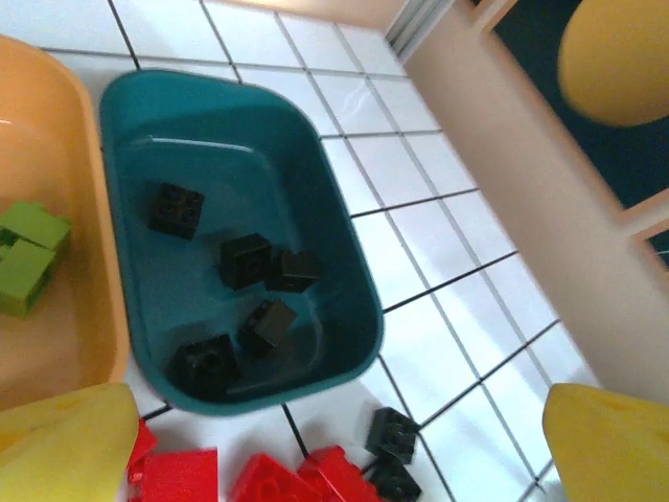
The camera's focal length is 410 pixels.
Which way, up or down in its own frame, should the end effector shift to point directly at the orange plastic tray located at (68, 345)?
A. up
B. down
B.

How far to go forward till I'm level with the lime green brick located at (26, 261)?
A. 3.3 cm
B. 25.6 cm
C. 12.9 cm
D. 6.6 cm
C.

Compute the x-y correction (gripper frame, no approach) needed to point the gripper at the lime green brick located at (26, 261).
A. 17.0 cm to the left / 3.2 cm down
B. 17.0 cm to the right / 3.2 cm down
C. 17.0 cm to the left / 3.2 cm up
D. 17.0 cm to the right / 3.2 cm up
A.

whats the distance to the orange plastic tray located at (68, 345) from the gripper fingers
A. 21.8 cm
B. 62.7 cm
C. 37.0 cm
A.

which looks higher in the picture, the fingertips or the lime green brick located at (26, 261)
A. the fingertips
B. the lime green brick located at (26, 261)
B.

